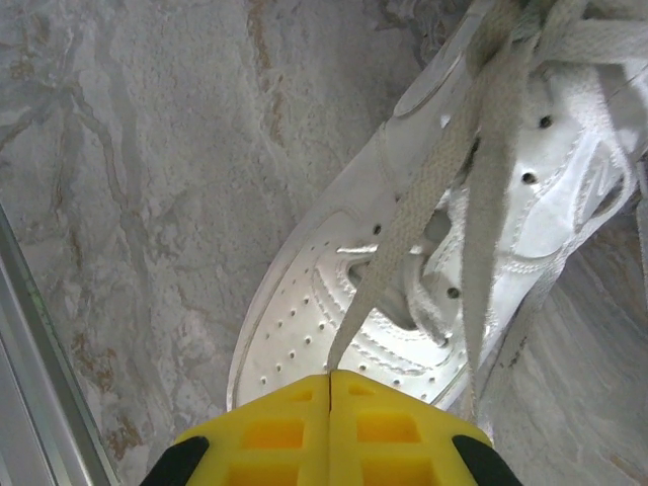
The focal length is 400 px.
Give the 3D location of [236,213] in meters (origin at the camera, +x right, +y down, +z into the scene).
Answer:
(-0.049, -0.017, 0.218)

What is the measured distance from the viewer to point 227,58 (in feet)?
0.81

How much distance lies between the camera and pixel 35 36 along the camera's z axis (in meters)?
0.29

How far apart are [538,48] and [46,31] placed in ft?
1.11

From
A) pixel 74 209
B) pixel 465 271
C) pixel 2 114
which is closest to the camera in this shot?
pixel 465 271

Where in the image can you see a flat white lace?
(405, 244)

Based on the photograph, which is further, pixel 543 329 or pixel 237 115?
pixel 237 115

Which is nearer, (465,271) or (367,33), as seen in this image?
(465,271)

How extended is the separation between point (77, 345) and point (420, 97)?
0.711 feet

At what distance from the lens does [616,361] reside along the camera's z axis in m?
0.17

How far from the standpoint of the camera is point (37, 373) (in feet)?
0.71

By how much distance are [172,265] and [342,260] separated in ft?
0.41

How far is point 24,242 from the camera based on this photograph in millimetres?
242

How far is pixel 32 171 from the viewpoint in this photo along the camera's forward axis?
0.26 m

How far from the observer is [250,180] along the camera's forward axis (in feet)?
0.73

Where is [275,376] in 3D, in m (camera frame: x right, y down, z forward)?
(-0.017, 0.046, 0.138)

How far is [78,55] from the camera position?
274 millimetres

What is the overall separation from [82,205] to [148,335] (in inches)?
3.77
